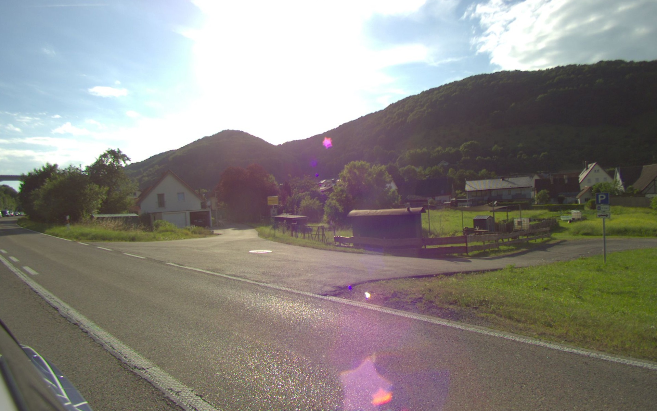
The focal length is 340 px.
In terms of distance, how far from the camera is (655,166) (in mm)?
70658

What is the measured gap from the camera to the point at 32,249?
1344 centimetres

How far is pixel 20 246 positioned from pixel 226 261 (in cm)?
1123

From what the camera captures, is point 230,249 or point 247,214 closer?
point 230,249

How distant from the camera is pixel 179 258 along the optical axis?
10.4 metres

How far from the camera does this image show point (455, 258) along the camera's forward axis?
47.4 feet

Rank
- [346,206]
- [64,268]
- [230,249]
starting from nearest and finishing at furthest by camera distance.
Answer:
[64,268]
[230,249]
[346,206]

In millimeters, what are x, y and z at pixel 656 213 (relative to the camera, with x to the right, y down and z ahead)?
(44754, 1234, 45813)

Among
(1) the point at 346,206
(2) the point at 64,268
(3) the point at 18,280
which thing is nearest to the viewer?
(3) the point at 18,280

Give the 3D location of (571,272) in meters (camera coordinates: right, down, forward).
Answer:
(6.91, 1.85, 9.51)

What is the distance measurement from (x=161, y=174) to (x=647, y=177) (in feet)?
311

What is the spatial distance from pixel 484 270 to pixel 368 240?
6.69 m

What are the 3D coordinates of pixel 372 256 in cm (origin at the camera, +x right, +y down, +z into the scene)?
(189, 196, 1322)

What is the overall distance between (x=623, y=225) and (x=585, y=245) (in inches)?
521

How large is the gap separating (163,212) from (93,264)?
4484 cm

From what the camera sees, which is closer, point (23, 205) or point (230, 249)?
point (230, 249)

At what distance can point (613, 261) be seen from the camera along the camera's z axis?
13.1 meters

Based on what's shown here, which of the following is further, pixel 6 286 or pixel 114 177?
pixel 114 177

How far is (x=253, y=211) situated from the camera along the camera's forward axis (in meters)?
53.8

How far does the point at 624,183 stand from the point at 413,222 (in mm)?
79367

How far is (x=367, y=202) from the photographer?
4260 cm

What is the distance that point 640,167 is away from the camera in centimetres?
7710

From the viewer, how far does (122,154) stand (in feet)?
121
